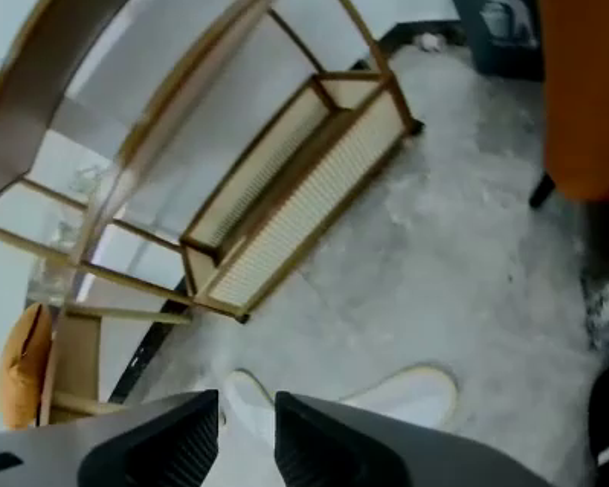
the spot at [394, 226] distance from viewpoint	49.8 centimetres
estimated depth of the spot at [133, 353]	74.4 centimetres
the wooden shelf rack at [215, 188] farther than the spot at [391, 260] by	18.5 centimetres
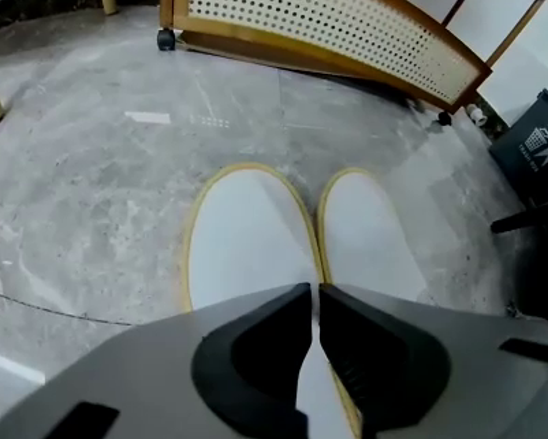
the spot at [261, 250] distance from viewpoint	17.5 centimetres
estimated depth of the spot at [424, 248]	21.7 centimetres
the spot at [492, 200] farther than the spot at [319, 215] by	10.8 centimetres
